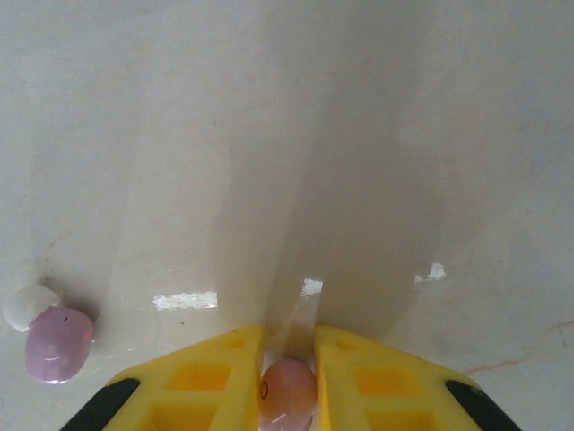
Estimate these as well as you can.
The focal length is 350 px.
If I'm looking through this camera, how far away is the surface at (399, 78)? Tell me briefly. The depth is 6.3 centimetres.
How far from the camera would you say the pink earbud located at (289, 388) is? Tell me briefly. I'd say 8.4 centimetres.
What's the distance from my viewpoint to the purple earbud located at (58, 344)? Tell me briefly. Maybe 8.7 centimetres.
What distance separates the surface at (251, 157) from the camera? Tell me briefly. It's 7.3 centimetres away.
i need the depth for the surface at (374, 113)
Tell me briefly. It's roughly 6.6 centimetres from the lens.
What distance separates the surface at (265, 201) from the camera? Tell me briefly. Looks like 7.6 centimetres.
